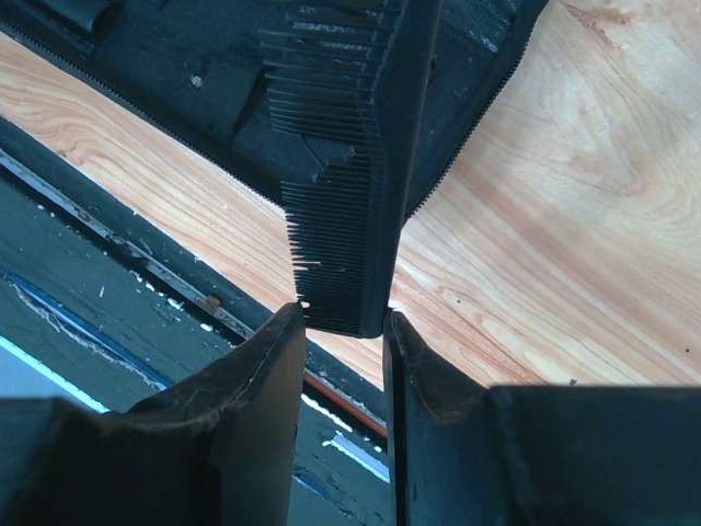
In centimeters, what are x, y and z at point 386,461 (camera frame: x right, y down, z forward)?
(2.3, 12.5, 29.6)

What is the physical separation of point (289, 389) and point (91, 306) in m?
0.24

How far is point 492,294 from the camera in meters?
0.23

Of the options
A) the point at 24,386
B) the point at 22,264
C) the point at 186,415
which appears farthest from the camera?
the point at 24,386

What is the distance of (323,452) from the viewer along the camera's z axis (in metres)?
0.30

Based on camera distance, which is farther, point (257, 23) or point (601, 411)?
point (257, 23)

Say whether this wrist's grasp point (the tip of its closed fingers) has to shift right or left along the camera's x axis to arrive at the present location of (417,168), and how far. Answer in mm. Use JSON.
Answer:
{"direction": "right", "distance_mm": 29}

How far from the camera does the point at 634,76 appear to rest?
0.18 metres

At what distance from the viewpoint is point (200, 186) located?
24.5 cm

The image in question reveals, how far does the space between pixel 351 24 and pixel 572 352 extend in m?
0.21

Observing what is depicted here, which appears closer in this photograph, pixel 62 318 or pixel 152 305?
pixel 152 305

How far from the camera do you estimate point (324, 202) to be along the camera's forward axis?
0.346 feet

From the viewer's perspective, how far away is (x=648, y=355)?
8.70 inches

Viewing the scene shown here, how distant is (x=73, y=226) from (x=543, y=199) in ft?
0.86

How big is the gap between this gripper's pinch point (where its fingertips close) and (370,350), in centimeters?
11.7

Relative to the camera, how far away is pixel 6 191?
279 mm

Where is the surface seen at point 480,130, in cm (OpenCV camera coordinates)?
(5.6, -5.6, 19.9)

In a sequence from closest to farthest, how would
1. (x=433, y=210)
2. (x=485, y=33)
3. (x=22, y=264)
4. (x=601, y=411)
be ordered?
1. (x=601, y=411)
2. (x=485, y=33)
3. (x=433, y=210)
4. (x=22, y=264)

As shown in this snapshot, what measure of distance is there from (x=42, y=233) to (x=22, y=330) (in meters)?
0.08

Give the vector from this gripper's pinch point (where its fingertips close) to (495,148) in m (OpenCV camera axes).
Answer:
(0.065, -0.066, 0.050)

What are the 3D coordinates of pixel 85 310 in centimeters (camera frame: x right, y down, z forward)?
(-16.9, 3.0, 30.3)

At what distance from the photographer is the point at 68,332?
0.32 meters

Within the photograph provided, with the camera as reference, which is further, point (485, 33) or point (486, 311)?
point (486, 311)

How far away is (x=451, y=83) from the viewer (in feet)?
0.59

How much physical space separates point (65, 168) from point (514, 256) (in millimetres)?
249

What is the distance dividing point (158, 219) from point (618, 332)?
24.4 cm

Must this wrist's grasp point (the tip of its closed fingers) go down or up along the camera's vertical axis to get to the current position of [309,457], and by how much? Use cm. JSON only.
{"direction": "down", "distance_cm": 11.1}
